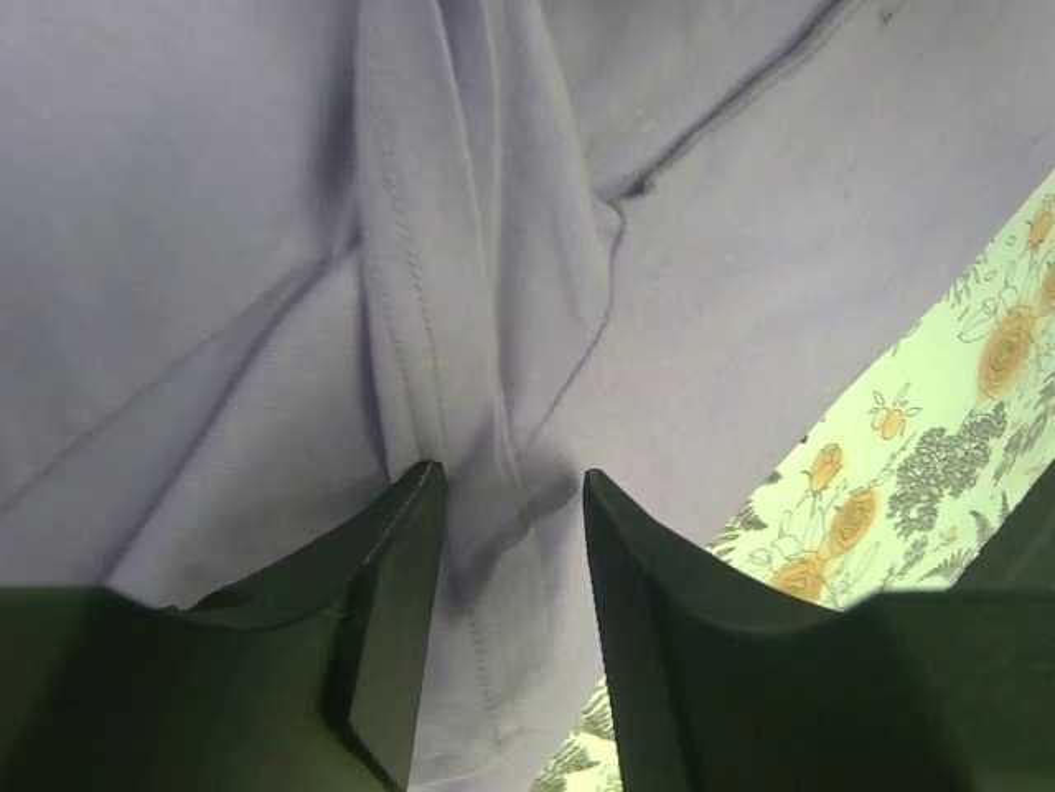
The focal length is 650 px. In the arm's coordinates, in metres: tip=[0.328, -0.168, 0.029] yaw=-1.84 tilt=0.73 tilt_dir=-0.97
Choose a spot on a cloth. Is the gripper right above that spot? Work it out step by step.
Cloth: at (327, 243)
Going straight down, the gripper lands at: (508, 480)
Offset right in the picture ≈ -0.033 m
Offset up in the picture ≈ 0.053 m
Picture right, in the arm's axes = (cos(yaw), sin(yaw)) = (cos(-1.84), sin(-1.84)) = (-0.266, -0.964)
Picture up, in the arm's axes = (-sin(yaw), cos(yaw)) = (0.964, -0.266)
Move = offset right * picture right + offset up * picture up = -0.033 * (-0.266, -0.964) + 0.053 * (0.964, -0.266) = (0.060, 0.018) m
Target = tip + move = (0.328, -0.168) + (0.060, 0.018) = (0.388, -0.150) m
Length of the move = sqrt(0.060^2 + 0.018^2) = 0.063 m
Lined up (within 0.02 m)? 0.063 >= 0.02, so no
